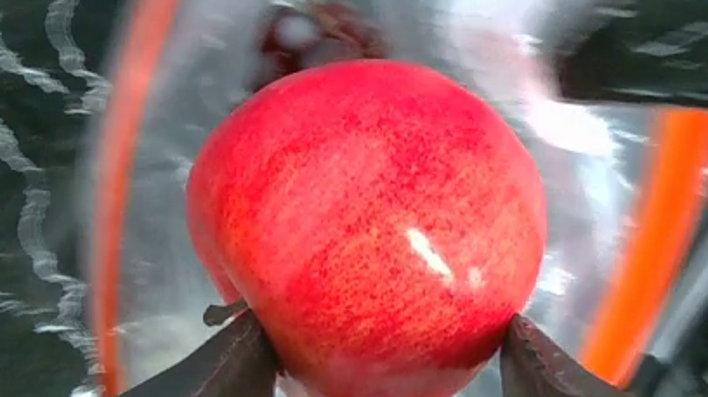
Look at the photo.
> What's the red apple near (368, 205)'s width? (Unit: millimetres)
about 65 millimetres
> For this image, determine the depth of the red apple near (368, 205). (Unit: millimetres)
about 123 millimetres
